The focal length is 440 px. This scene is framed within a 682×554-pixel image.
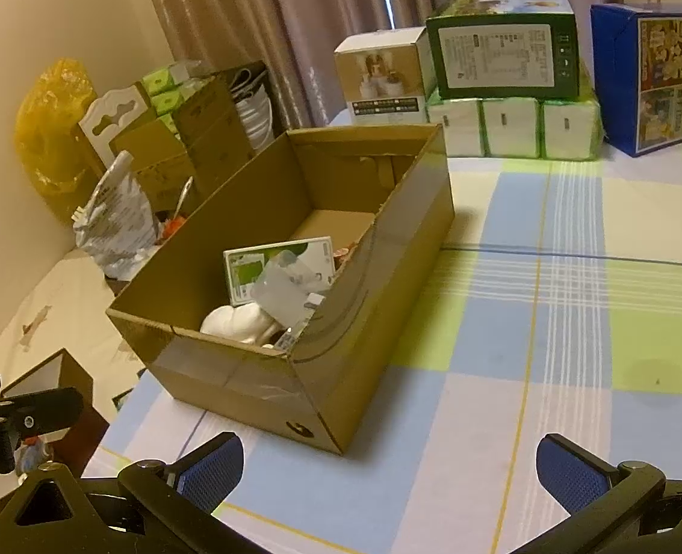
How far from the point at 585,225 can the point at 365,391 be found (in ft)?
1.10

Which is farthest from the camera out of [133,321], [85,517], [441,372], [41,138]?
[41,138]

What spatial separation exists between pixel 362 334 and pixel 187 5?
2.01 metres

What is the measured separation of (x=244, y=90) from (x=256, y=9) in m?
0.37

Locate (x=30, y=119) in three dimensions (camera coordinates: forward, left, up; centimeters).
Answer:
(125.3, 111.1, 58.8)

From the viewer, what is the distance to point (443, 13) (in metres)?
0.55

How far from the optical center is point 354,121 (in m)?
0.74

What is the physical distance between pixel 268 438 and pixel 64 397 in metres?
0.23

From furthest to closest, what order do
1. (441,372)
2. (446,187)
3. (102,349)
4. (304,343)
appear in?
(102,349) → (446,187) → (441,372) → (304,343)

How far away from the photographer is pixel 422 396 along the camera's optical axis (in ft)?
1.23

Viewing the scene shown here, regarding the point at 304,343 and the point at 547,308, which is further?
the point at 547,308

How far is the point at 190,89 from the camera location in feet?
4.65

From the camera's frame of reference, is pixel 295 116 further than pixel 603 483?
Yes

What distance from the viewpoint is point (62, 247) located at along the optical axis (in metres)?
1.60

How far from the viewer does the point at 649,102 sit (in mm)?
509

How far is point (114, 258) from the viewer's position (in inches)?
46.59

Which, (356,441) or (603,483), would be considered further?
(356,441)

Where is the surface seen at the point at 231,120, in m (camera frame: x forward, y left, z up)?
(1.516, 0.397, 0.562)

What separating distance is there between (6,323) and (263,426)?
61.84 inches

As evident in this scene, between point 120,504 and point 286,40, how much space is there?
1.88 metres

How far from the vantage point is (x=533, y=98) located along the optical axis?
558 mm

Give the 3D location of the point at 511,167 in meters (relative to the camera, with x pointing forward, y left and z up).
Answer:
(0.615, -0.245, 0.166)

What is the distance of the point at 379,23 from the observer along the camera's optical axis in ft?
4.98
